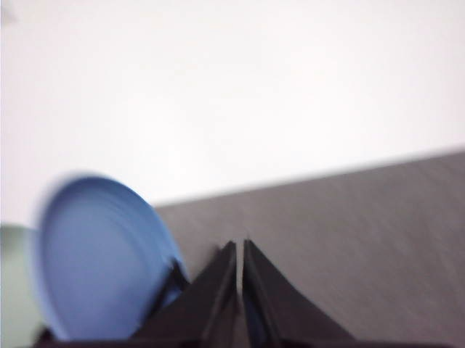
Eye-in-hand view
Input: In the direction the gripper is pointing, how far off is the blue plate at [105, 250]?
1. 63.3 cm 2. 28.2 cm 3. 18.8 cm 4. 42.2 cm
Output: 3
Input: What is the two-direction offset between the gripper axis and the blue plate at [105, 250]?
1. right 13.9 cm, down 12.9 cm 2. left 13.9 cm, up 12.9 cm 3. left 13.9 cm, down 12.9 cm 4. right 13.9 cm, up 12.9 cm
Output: 3
